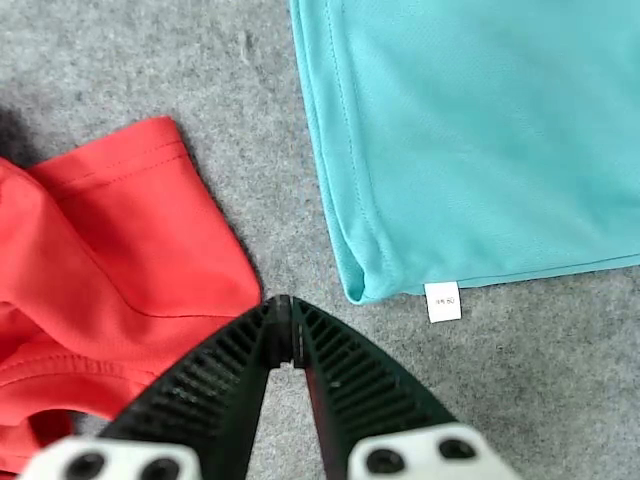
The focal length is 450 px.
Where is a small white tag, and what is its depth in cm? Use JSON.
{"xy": [442, 302], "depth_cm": 21.2}
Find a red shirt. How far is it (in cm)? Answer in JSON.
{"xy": [111, 240], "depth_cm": 20.4}
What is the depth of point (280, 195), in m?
0.206
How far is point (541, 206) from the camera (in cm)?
20.5
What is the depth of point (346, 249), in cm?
20.3
